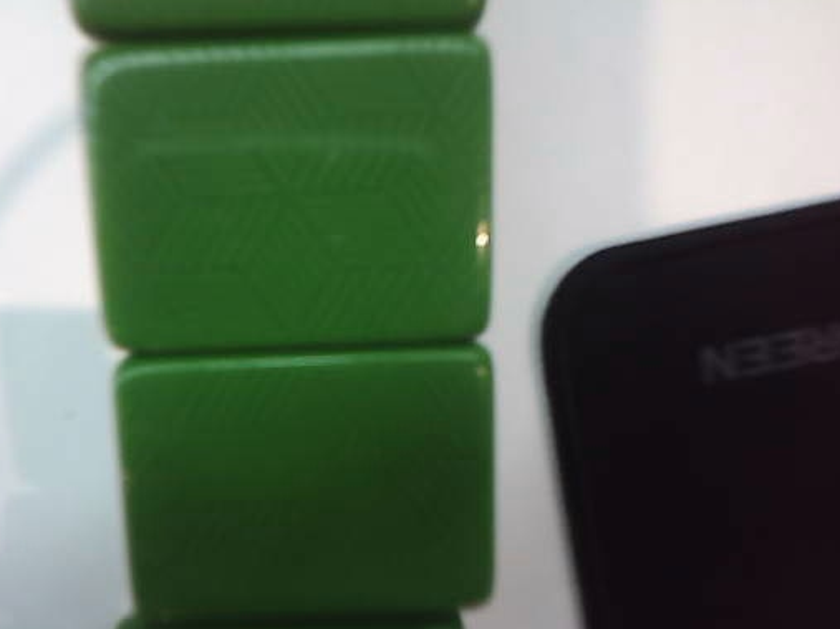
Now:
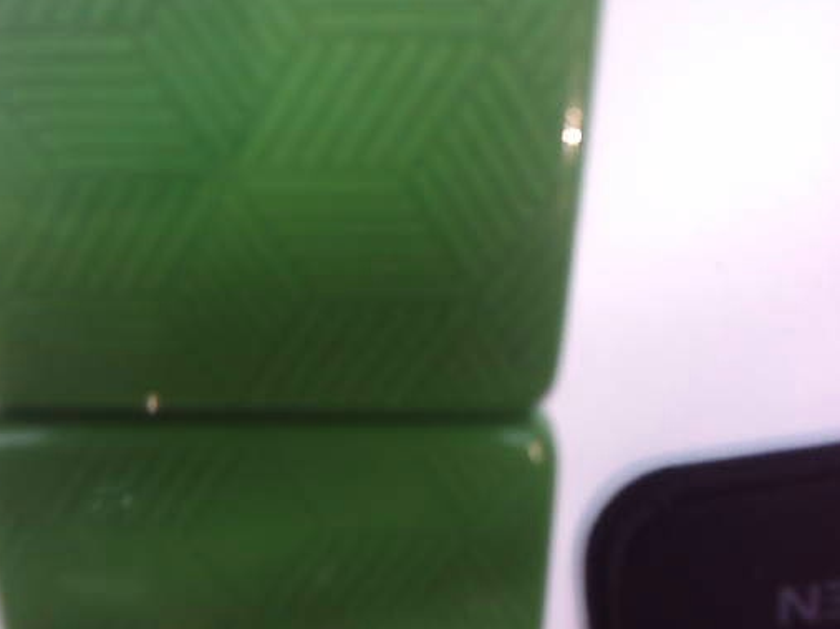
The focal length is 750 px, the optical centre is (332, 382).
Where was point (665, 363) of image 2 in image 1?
[589, 160]
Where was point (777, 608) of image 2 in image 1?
[700, 367]
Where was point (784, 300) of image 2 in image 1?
[675, 103]
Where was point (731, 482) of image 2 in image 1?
[651, 253]
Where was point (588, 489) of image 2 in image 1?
[539, 277]
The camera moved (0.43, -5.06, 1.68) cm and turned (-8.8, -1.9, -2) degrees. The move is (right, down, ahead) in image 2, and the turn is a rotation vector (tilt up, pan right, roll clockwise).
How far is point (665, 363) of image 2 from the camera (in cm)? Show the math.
Match in image 1: (589, 160)
Lens distortion: small
With the camera's turn undone = (589, 160) rotated by (8.8, 1.9, 2) degrees = (644, 34)
Shift in y = 34 - 363 = -329 px
Pixels from centre = 34 - 382 = -348 px
Depth = (focal length * move down - pixels from centre * move ahead) / shift = (750 * (-5.06) - (-348) * 1.68) / (-329) = (-3795 - (-584.64)) / (-329) = -3210.36 / (-329) = 9.8 cm
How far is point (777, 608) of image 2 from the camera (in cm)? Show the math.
Match in image 1: (700, 367)
Lens distortion: small
With the camera's turn undone = (700, 367) rotated by (8.8, 1.9, 2) degrees = (739, 263)
Shift in y = 263 - 608 = -345 px
Pixels from centre = 263 - 382 = -119 px
Depth = (focal length * move down - pixels from centre * move ahead) / shift = (750 * (-5.06) - (-119) * 1.68) / (-345) = (-3795 - (-199.92)) / (-345) = -3595.08 / (-345) = 10.4 cm
